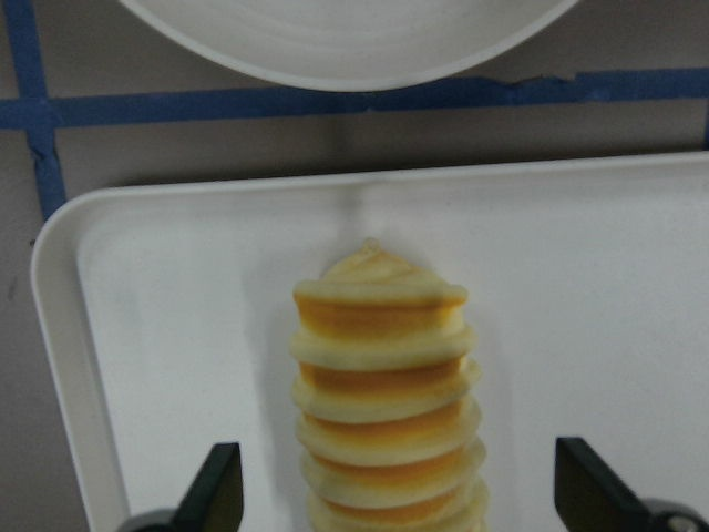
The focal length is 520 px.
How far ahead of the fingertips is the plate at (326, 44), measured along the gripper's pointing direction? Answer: The forward distance from the fingertips along the gripper's axis to the plate at (326, 44) is 1.7 centimeters.
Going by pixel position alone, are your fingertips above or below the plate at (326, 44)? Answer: The fingertips appear below the plate at (326, 44) in the photo.
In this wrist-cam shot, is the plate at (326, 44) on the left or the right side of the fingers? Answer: Relative to my fingers, the plate at (326, 44) is on my left.
